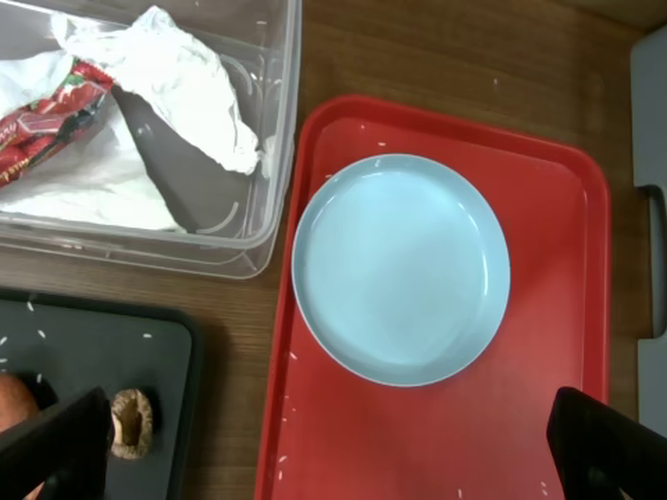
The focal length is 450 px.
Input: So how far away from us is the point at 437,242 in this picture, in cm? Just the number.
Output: 38.4
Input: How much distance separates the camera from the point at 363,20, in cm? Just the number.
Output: 40.4
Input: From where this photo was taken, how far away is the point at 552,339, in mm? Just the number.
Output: 404
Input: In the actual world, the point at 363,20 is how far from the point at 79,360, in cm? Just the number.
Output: 36.1
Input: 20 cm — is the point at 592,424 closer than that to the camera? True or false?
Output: true
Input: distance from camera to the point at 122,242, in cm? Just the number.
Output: 31.8
